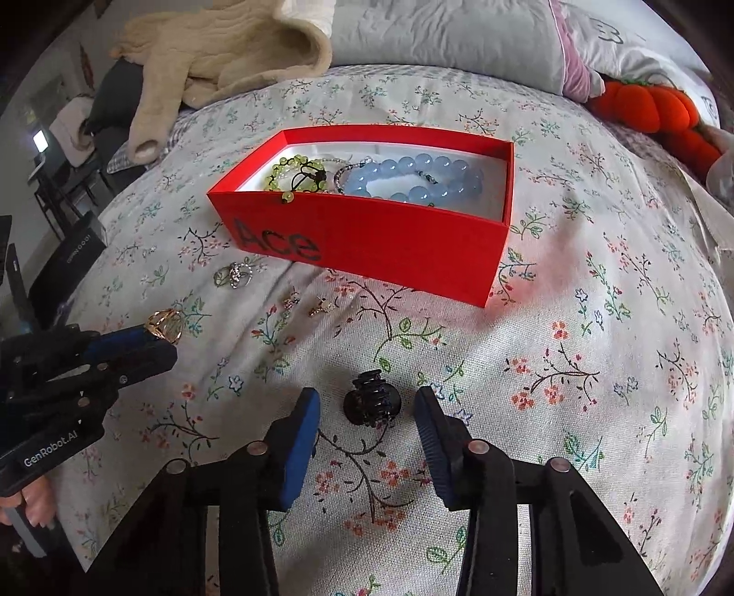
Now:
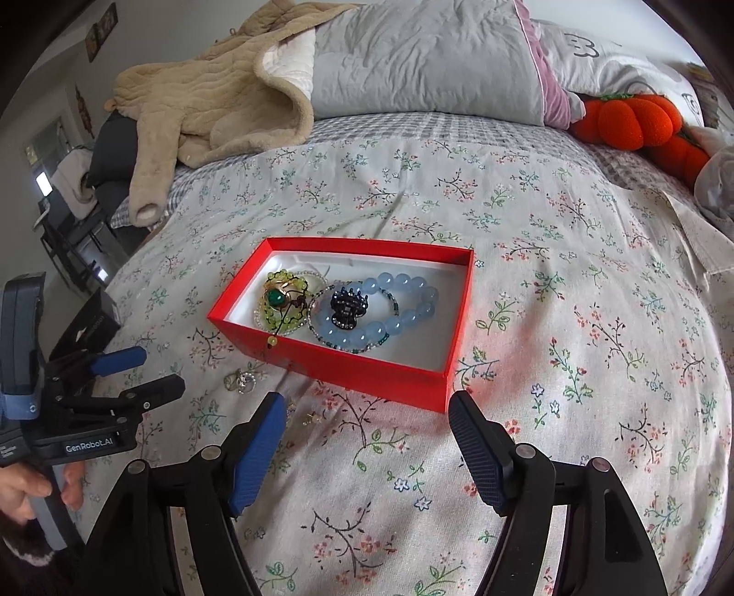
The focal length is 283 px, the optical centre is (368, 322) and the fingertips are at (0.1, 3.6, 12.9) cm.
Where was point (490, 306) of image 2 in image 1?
[521, 216]
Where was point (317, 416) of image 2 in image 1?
[328, 303]
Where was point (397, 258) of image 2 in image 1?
[431, 147]
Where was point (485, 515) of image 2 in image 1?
[538, 434]
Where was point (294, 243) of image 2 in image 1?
[314, 133]
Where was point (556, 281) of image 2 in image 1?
[584, 207]
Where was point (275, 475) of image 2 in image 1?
[267, 379]
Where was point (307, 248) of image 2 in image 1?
[327, 138]
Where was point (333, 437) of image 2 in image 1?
[349, 326]
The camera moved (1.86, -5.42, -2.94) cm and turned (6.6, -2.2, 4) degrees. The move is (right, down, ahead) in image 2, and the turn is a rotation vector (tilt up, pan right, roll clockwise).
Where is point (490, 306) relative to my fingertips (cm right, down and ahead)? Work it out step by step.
In image 1: (521, 216)
Lens distortion: too large to triangulate
Estimated depth ~ 21.1 cm
Right of the camera ~ 9.7 cm
Down from the camera ~ -1.3 cm
Offset = (right, down, depth) - fingertips = (9.7, -1.3, 21.1) - (0.1, 3.6, 12.9) = (9.6, -4.9, 8.2) cm
If I closed now, would that point be between the fingertips? no
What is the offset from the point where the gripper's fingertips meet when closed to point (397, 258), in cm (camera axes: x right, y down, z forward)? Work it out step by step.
In image 1: (431, 147)
Lens distortion: too large to triangulate
Estimated depth ~ 19.8 cm
Right of the camera = (x - centre x) * depth / focal length = (397 - 368) * 19.8 / 283 = 2.0 cm
Down from the camera = (y - centre y) * depth / focal length = (258 - 322) * 19.8 / 283 = -4.5 cm
Offset = (right, down, depth) - fingertips = (2.0, -4.5, 19.8) - (0.1, 3.6, 12.9) = (1.9, -8.1, 6.9) cm
If I closed now, would that point be between the fingertips? no
